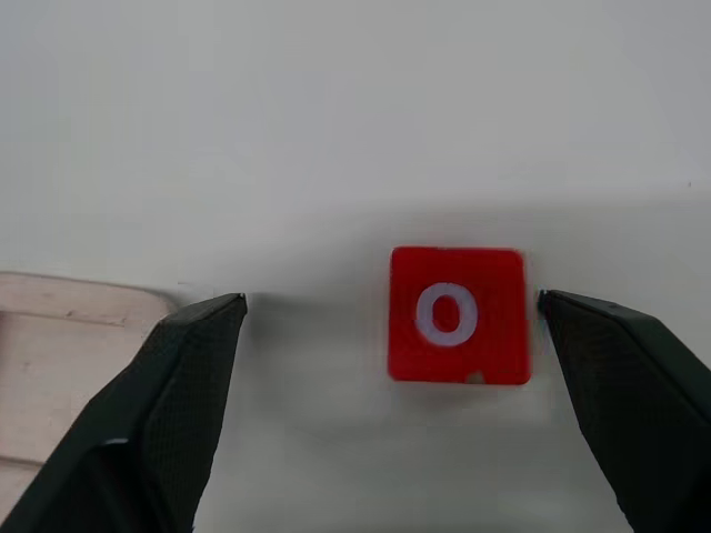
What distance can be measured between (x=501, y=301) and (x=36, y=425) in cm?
12.0

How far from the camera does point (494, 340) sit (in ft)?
0.325

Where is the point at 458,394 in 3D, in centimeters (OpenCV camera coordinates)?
(2.5, 3.0, 10.2)

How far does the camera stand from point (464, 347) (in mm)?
99

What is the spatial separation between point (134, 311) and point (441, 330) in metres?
0.079

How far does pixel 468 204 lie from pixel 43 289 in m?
0.117

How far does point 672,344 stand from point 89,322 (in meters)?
0.129

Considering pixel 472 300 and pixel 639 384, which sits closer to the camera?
pixel 639 384

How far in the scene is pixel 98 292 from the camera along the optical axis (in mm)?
118

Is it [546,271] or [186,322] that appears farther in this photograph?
[546,271]

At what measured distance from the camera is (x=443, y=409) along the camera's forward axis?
4.00 inches

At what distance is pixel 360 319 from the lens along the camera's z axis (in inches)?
4.28

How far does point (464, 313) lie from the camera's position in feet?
0.331

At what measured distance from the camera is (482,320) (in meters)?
0.100

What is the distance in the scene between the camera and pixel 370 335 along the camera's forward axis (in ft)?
0.352

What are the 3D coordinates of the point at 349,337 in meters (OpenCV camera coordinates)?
(0.000, 0.017, 0.108)

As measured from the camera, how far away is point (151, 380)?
0.063 meters

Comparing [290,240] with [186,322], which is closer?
[186,322]

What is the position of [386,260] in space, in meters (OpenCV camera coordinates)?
(0.009, -0.002, 0.111)

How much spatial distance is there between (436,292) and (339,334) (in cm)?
2.6

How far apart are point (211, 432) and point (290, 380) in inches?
1.15
